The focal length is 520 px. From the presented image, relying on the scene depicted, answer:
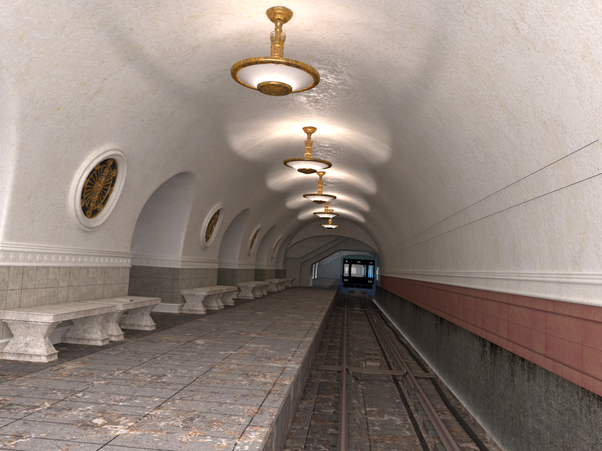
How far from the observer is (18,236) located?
575 cm

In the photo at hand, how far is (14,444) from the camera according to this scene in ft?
10.1

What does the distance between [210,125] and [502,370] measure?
595 cm

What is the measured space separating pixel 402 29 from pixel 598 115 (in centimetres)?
243

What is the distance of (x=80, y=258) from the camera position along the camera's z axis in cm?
711

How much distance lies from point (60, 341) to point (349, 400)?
4399mm

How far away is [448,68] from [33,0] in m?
4.01

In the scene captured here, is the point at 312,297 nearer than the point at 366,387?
No

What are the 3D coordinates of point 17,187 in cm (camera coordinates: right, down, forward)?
(-304, -41, 559)

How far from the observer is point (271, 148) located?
12.0m

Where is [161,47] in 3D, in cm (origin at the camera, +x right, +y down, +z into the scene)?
(-163, -208, 610)

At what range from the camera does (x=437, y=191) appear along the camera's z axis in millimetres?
9422

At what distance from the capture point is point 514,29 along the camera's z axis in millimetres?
4102

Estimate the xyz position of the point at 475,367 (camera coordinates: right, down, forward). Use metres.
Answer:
(2.71, 2.21, 8.07)

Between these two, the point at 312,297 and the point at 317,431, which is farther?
the point at 312,297

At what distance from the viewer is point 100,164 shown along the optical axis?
296 inches

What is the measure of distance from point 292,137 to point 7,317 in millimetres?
7206

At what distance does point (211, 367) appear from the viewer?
18.5 ft

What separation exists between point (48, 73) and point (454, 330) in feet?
25.9

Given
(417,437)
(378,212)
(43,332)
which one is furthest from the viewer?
(378,212)

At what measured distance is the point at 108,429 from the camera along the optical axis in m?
3.43

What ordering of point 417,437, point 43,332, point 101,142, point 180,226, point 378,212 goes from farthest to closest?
point 378,212, point 180,226, point 417,437, point 101,142, point 43,332
